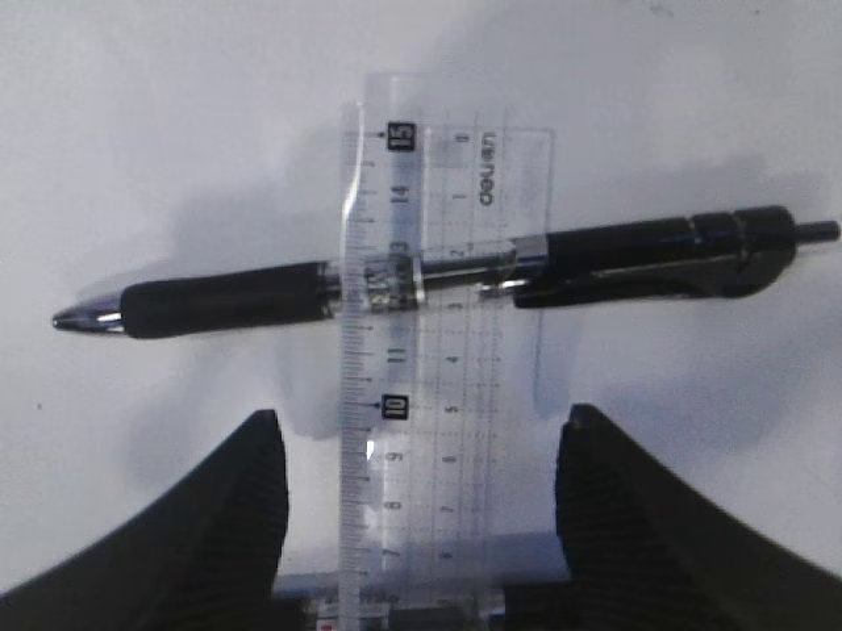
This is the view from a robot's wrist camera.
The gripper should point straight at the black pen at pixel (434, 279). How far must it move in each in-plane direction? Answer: right by 3 millimetres / up by 25 millimetres
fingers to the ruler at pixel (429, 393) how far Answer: 13 millimetres
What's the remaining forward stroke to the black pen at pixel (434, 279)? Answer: 11 millimetres
